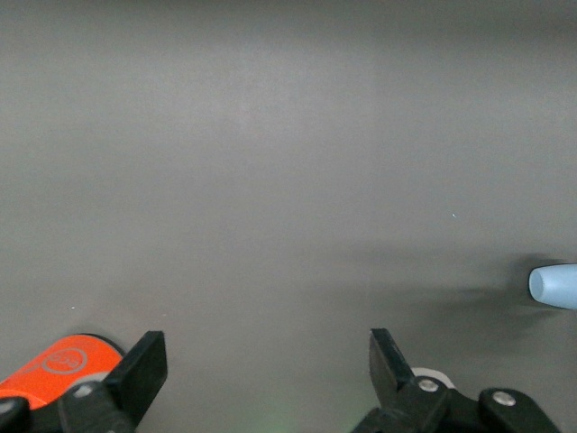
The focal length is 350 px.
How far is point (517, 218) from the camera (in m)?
0.570
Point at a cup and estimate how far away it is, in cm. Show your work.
Pixel: (554, 284)
Endpoints: (552, 265), (552, 306)
Size in the image = 306 − 265 = 41 px
True size ≈ 6.3 cm
Depth = focal length × true size ÷ size in the image = 350 × 6.3 ÷ 41 = 53.8 cm
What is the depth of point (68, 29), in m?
0.580
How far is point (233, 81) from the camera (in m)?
0.571
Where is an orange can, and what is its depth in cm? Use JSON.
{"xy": [63, 361], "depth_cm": 58.8}
